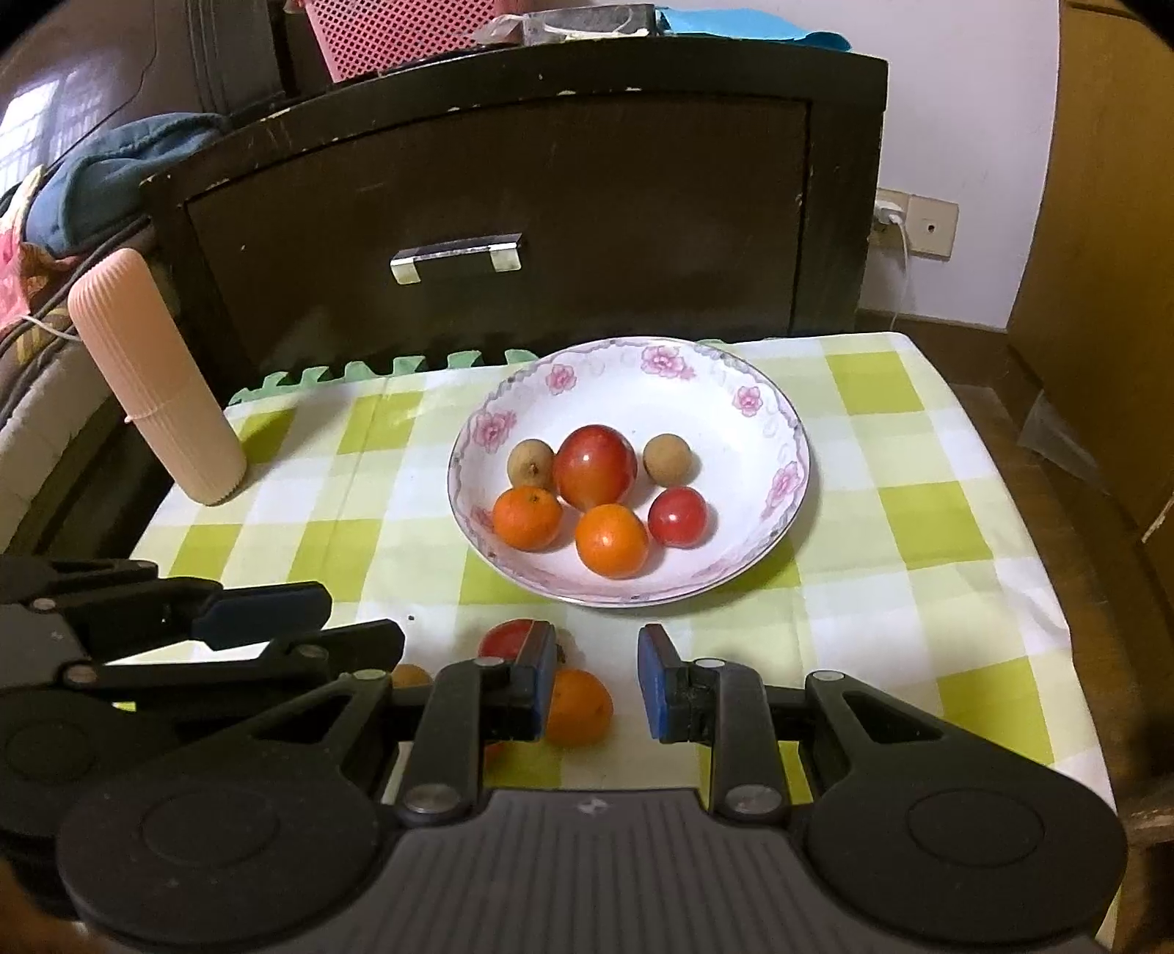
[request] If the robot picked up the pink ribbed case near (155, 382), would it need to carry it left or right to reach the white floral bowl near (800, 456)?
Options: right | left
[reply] right
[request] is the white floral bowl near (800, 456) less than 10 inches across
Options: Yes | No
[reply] Yes
